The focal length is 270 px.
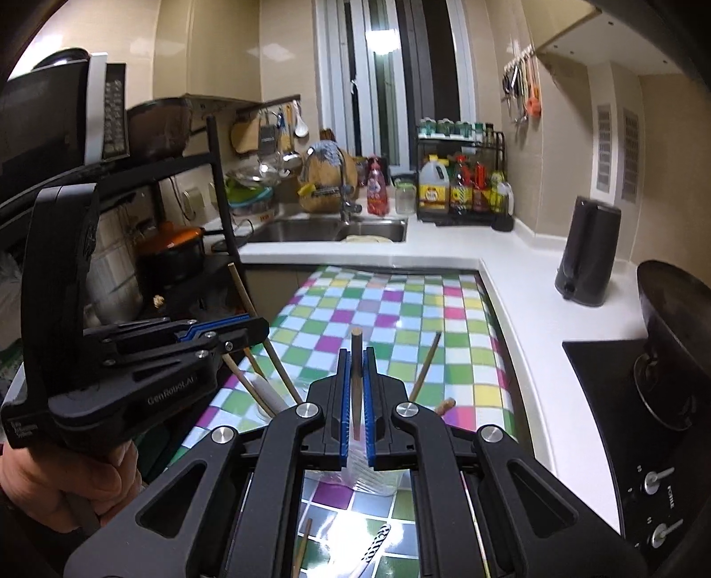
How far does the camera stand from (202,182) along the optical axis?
1.104 metres

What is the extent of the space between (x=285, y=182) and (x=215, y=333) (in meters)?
1.338

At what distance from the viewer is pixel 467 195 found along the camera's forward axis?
41.00 inches

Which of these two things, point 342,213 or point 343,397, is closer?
point 343,397

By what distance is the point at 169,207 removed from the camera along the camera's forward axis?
895mm

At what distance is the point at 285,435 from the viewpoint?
0.221ft

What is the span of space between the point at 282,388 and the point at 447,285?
1.626ft

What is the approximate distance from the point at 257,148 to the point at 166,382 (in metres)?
1.493

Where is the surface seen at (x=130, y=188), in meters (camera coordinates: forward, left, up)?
(0.515, 0.612, 0.280)

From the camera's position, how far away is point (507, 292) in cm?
57.3

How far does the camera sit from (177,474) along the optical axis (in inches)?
1.87

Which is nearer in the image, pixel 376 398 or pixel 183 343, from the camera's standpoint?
pixel 376 398

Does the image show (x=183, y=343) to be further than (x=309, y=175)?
No

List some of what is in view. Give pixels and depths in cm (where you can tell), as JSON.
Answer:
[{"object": "clear cup", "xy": [365, 478]}, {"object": "orange pot", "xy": [173, 249], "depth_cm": 67.0}]

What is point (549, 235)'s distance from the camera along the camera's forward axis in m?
0.752

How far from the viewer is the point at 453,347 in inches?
19.67

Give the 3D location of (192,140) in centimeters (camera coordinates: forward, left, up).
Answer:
(96.9, 76.6, 70.8)

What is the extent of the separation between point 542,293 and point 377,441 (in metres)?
0.662
